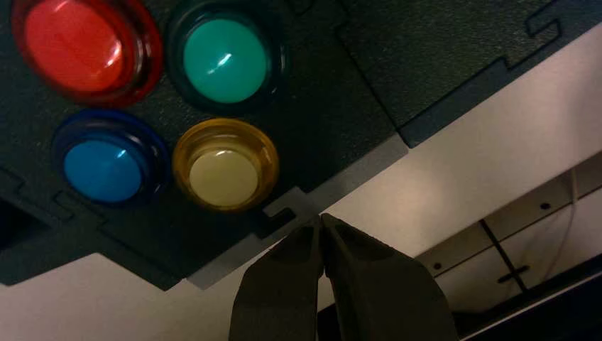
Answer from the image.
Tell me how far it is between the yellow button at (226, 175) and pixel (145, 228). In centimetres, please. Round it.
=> That's roughly 4 centimetres.
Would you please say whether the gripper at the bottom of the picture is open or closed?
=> Closed, or nearly so
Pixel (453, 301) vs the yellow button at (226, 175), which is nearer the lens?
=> Closer: the yellow button at (226, 175)
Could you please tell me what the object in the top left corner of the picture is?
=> A round red button
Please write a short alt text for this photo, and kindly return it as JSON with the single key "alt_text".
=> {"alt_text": "Wrist camera view of a dark gripper near four round coloured buttons on a dark panel with circuit-like lines."}
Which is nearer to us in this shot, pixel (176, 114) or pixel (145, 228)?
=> Pixel (176, 114).
